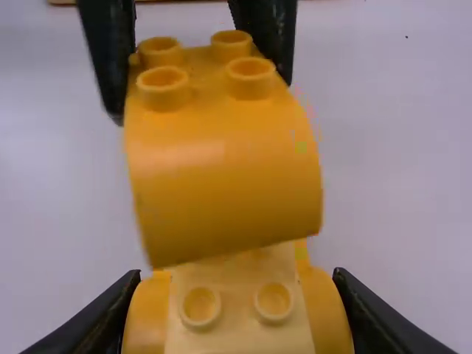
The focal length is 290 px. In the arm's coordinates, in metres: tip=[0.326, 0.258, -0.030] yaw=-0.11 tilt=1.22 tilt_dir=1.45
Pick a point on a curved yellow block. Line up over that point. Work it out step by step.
Curved yellow block: pixel (222, 185)
Going straight down, the gripper lands at: (239, 286)
Offset right in the image ≈ -0.004 m
Offset up in the image ≈ -0.006 m, after correcting for the viewing angle (in raw pixels, the point is above the landing spot)
Image right, in the arm's axes = (cos(yaw), sin(yaw)) = (cos(-0.11), sin(-0.11)) = (0.994, -0.110)
Image up, in the arm's axes = (-sin(yaw), cos(yaw)) = (0.110, 0.994)
Move = offset right × image right + offset up × image up = -0.004 × (0.994, -0.110) + (-0.006) × (0.110, 0.994) = (-0.005, -0.006) m
Target = tip + move = (0.326, 0.258) + (-0.005, -0.006) = (0.321, 0.252) m
Distance to move = √((-0.005)² + (-0.006)²) = 0.008 m
Already lined up (within 0.02 m)? 0.008 < 0.02, so yes
